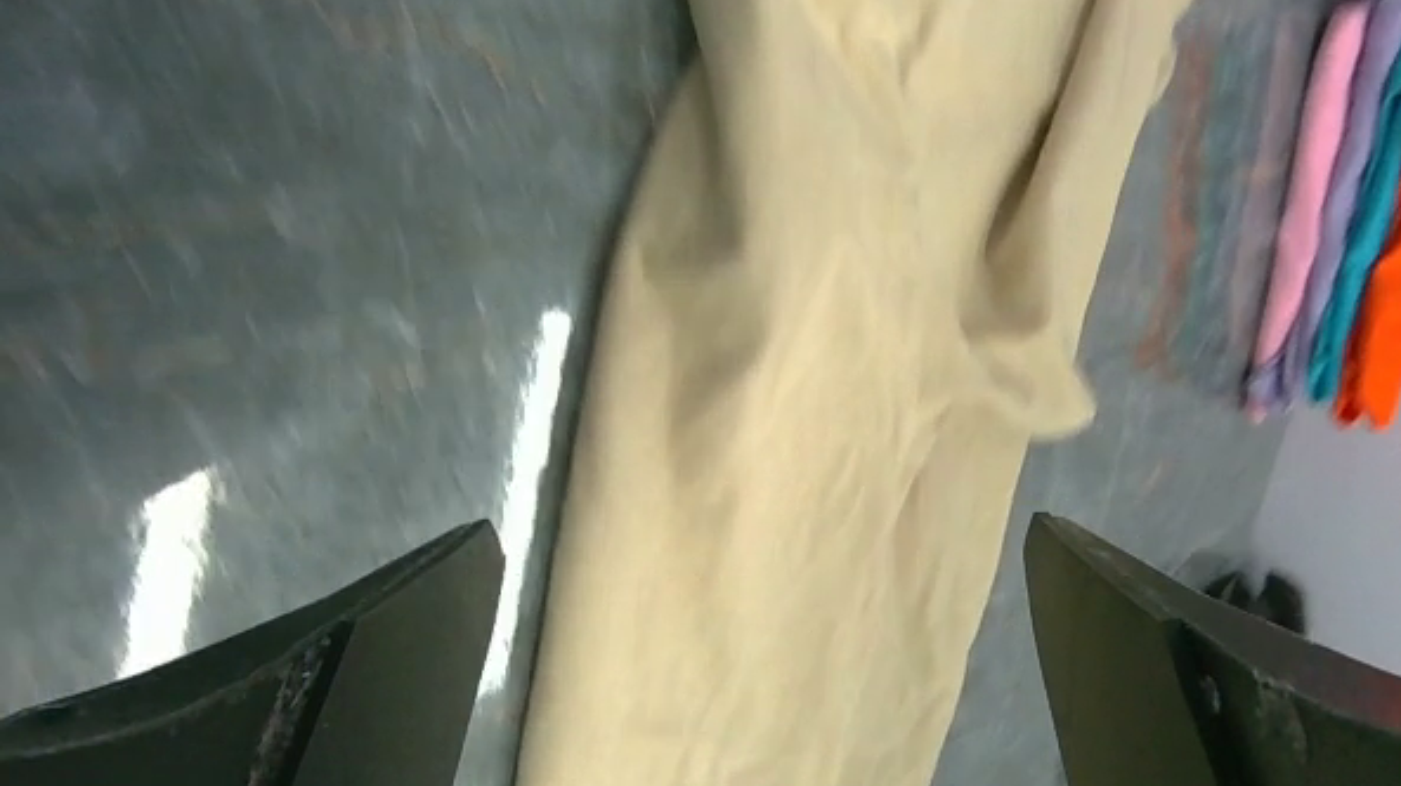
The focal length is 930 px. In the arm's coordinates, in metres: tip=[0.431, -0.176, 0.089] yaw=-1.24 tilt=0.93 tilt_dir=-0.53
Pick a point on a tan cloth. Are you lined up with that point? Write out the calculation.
Tan cloth: at (868, 223)
Spot straight below the gripper: (502, 433)
Error right in the picture ≈ 0.096 m
Error up in the picture ≈ 0.038 m
Picture right, in the arm's axes = (cos(yaw), sin(yaw)) = (cos(-1.24), sin(-1.24)) = (0.325, -0.946)
Picture up, in the arm's axes = (-sin(yaw), cos(yaw)) = (0.946, 0.325)
Move = error right × picture right + error up × picture up = 0.096 × (0.325, -0.946) + 0.038 × (0.946, 0.325) = (0.067, -0.078) m
Goal = tip + move = (0.431, -0.176) + (0.067, -0.078) = (0.498, -0.254) m
Distance to move = √(0.067² + (-0.078)²) = 0.103 m
Lined up (within 0.02 m)? 0.103 ≥ 0.02, so no
